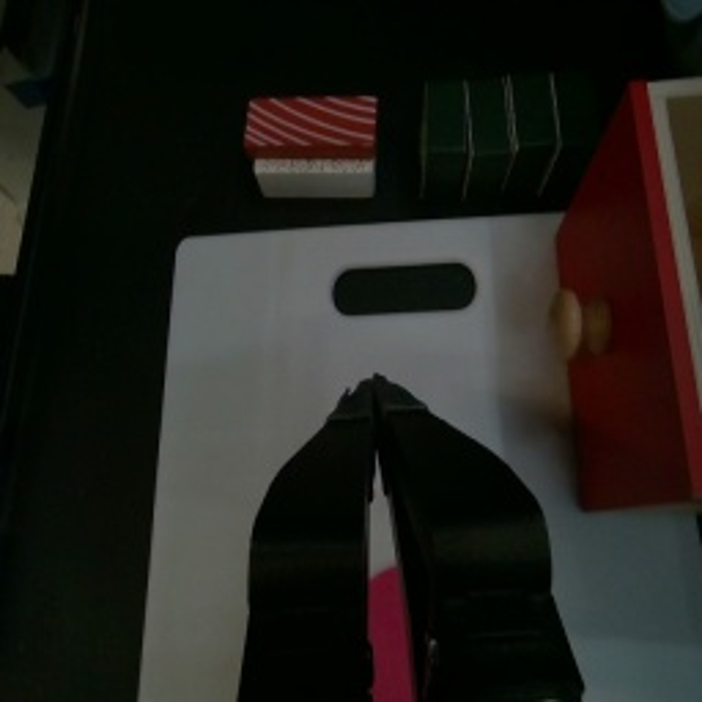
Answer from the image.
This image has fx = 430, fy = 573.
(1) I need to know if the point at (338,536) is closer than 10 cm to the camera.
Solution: Yep.
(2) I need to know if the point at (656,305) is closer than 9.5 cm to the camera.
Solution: Nope.
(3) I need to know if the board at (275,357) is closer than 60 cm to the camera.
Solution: Yep.
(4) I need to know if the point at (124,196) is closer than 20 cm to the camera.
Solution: Nope.
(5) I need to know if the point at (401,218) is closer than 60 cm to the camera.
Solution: Yep.
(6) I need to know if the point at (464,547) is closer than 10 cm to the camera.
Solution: Yep.
